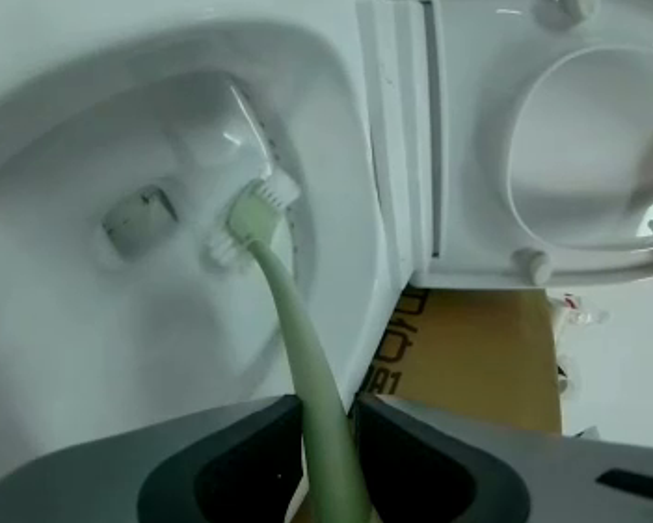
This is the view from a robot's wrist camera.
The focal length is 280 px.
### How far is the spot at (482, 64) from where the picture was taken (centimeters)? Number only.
22.6

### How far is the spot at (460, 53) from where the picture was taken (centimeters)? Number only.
22.8

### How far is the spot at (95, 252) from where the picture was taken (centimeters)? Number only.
28.5

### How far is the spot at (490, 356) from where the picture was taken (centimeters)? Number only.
34.0

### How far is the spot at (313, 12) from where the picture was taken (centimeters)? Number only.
13.9

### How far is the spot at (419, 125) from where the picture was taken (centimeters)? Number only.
27.1

